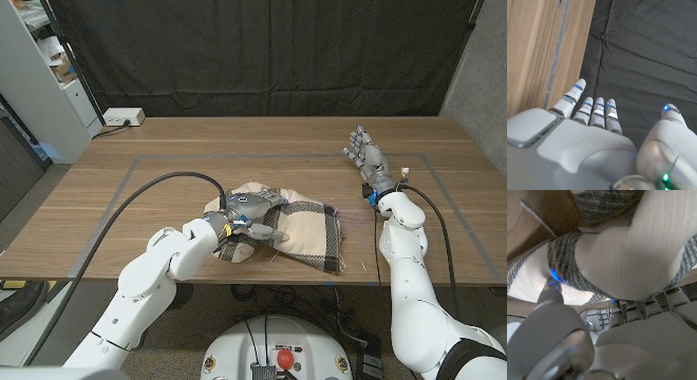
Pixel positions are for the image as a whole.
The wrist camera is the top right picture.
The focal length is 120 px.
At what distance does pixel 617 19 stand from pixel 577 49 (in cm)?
35.2

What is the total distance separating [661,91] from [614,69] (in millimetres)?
305

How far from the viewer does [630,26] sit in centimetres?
61.9

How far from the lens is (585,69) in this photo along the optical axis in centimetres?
58.6

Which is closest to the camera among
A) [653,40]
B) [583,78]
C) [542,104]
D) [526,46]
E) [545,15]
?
[526,46]

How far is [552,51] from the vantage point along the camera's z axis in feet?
0.732

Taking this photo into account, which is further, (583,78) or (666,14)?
(666,14)

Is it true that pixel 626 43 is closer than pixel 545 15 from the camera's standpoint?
No

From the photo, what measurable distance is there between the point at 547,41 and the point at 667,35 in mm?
692

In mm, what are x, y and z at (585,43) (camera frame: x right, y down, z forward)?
(-59, -185, 481)

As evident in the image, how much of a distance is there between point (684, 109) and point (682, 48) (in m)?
0.346

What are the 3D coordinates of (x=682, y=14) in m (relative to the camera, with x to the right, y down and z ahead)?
(0.482, -0.449, 0.649)

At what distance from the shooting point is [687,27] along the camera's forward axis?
0.654 m

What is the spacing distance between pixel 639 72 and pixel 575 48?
0.393m

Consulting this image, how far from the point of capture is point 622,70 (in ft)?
2.028

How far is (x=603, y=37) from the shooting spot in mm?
598

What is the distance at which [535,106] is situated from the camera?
207 millimetres

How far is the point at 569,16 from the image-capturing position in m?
0.267

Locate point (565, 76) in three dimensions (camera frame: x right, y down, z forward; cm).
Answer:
(-9.1, -4.4, 32.0)

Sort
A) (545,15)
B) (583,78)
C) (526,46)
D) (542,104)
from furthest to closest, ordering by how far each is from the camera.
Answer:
1. (583,78)
2. (542,104)
3. (545,15)
4. (526,46)

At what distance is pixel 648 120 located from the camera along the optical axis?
650 millimetres

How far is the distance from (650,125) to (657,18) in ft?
1.875

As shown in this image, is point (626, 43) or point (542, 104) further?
point (626, 43)
